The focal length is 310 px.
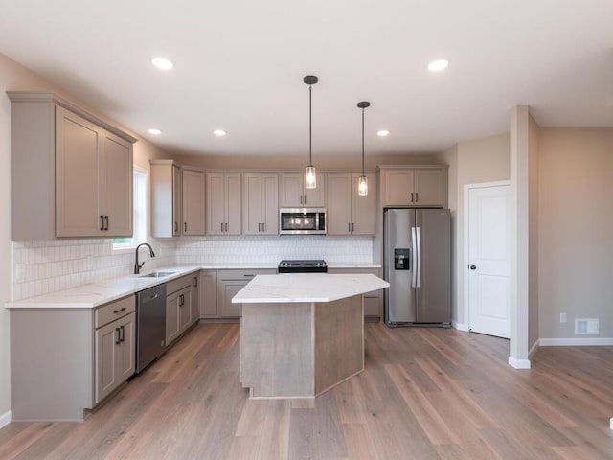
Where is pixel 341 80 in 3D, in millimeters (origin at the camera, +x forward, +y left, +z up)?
(2652, -296, 1262)

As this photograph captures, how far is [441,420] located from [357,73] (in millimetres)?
2736

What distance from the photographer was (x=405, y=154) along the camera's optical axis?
16.9 feet

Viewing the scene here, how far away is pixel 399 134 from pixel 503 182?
1464 millimetres

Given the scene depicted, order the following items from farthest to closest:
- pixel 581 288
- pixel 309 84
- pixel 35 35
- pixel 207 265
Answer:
pixel 207 265 → pixel 581 288 → pixel 309 84 → pixel 35 35

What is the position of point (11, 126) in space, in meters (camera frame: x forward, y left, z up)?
(2.29, 2.15, 0.75)

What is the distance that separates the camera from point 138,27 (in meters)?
1.95

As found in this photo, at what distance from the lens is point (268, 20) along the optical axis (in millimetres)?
1900

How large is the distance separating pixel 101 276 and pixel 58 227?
3.68ft

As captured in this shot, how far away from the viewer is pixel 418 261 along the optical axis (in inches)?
179

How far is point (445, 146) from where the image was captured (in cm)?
466

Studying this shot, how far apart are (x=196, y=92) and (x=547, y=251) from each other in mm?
4310

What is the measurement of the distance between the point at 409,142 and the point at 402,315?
2511mm

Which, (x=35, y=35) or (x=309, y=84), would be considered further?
(x=309, y=84)

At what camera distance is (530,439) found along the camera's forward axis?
2100mm

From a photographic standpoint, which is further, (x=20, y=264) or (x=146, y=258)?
(x=146, y=258)

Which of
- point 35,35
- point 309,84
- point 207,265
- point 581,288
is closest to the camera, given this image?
point 35,35

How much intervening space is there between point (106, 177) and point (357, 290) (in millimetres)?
2499

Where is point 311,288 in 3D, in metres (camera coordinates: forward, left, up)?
(2.73, -0.05, -0.51)

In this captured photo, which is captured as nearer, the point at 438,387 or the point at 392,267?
the point at 438,387

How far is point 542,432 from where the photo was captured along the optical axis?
2168 mm

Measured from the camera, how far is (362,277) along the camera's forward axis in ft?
11.3

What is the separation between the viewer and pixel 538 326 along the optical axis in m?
3.80
